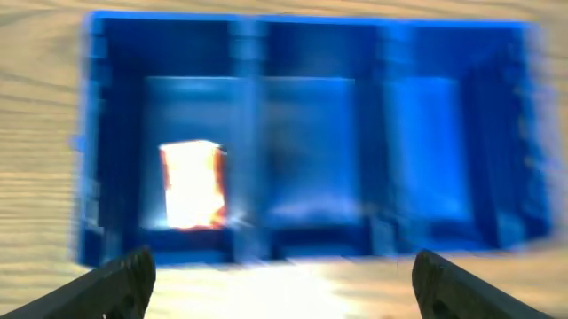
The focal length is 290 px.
the binned orange pack @ 191,187 left/right of gripper: Left.
forward distance from the jaw tips along the tool axis to the binned orange pack @ 191,187: 4.2 inches.
